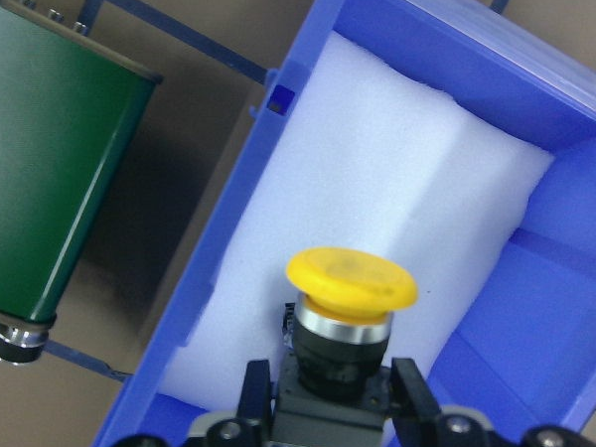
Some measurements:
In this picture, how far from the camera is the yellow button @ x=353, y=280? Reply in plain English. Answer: Looks like 14.3 centimetres.
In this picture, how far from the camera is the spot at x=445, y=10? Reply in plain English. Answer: Looks like 24.7 centimetres.
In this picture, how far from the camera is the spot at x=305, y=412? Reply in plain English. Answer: Looks like 13.8 centimetres.
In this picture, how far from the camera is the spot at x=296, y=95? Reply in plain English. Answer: Looks like 18.0 centimetres.
